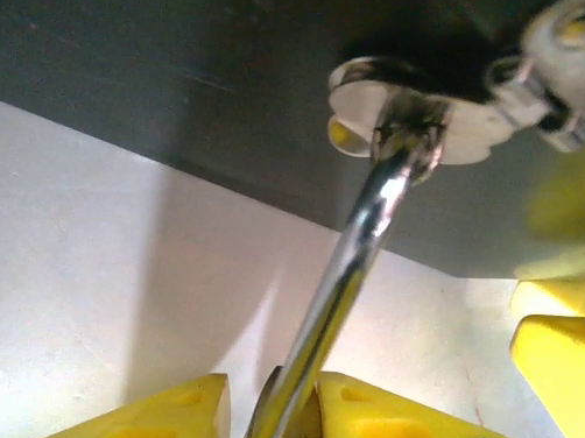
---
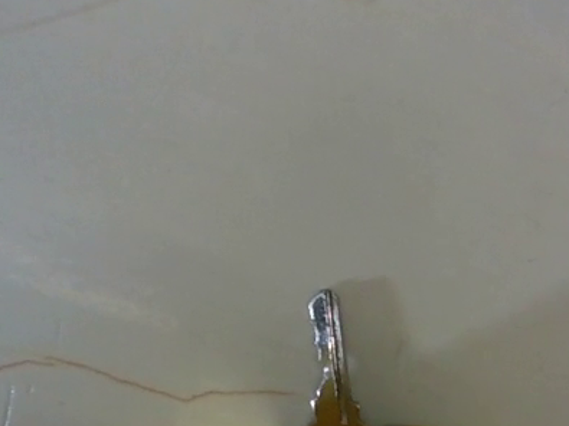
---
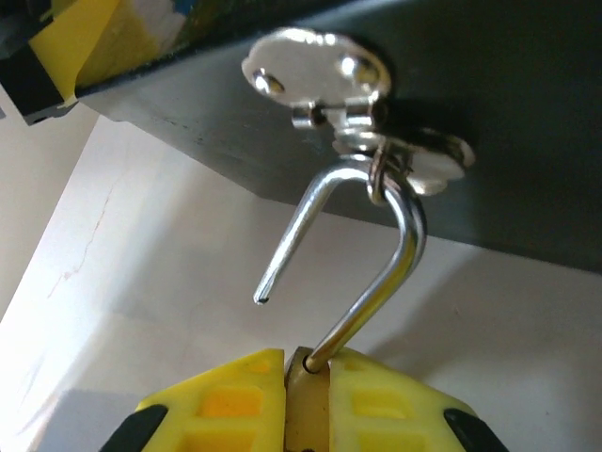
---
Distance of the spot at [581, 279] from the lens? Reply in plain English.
The scene depth at the spot at [581, 279] is 8.2 cm.
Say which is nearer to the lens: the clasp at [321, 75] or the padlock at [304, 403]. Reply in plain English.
Comparing how far the clasp at [321, 75] and the padlock at [304, 403] are from the camera, the nearer is the clasp.
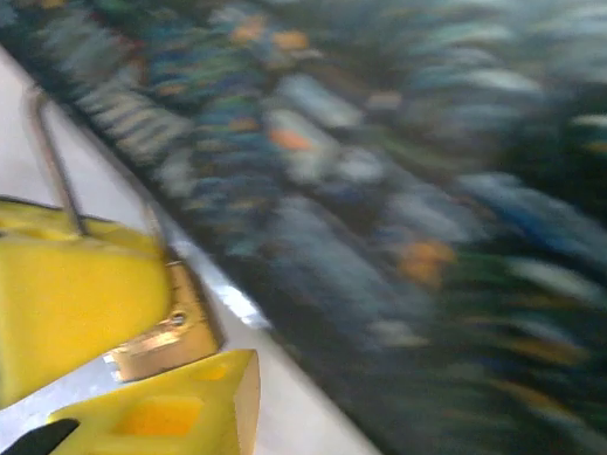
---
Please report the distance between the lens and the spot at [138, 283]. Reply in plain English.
The estimated depth of the spot at [138, 283] from the camera is 11.0 cm.
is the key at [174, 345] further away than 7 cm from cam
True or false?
true
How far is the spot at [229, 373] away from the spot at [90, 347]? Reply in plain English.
Measured point to point, the spot at [229, 373] and the spot at [90, 347] are 4.2 cm apart.
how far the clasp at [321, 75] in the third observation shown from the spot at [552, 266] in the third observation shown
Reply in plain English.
The clasp at [321, 75] in the third observation shown and the spot at [552, 266] in the third observation shown sit about 7.4 cm from each other.
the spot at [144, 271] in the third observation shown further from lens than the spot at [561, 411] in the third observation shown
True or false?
true
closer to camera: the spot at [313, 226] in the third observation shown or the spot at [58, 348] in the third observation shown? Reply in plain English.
Between the spot at [313, 226] in the third observation shown and the spot at [58, 348] in the third observation shown, the one closer to the camera is the spot at [313, 226] in the third observation shown.
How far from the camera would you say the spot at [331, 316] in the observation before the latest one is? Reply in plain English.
The photo places the spot at [331, 316] in the observation before the latest one at a depth of 12.4 cm.
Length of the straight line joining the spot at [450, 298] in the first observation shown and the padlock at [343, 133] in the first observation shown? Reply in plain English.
The Euclidean distance from the spot at [450, 298] in the first observation shown to the padlock at [343, 133] in the first observation shown measures 11.7 cm.
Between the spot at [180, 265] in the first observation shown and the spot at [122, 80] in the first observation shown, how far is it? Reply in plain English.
Going straight from the spot at [122, 80] in the first observation shown to the spot at [180, 265] in the first observation shown covers 4.4 cm.
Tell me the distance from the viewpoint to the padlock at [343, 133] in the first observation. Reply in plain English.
The padlock at [343, 133] in the first observation sits 6.6 cm from the camera.
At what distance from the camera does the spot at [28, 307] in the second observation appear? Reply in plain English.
The z-distance from the camera to the spot at [28, 307] in the second observation is 9.1 cm.
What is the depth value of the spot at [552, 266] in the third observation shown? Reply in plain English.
The spot at [552, 266] in the third observation shown sits 8.7 cm from the camera.
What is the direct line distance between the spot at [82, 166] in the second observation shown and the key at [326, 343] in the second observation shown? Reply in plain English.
A string stretched from the spot at [82, 166] in the second observation shown to the key at [326, 343] in the second observation shown would measure 4.6 cm.
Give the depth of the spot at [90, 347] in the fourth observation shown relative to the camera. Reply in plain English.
The scene depth at the spot at [90, 347] in the fourth observation shown is 10.4 cm.
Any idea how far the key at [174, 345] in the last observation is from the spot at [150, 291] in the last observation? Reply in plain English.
The vector from the key at [174, 345] in the last observation to the spot at [150, 291] in the last observation has a length of 1.6 cm.
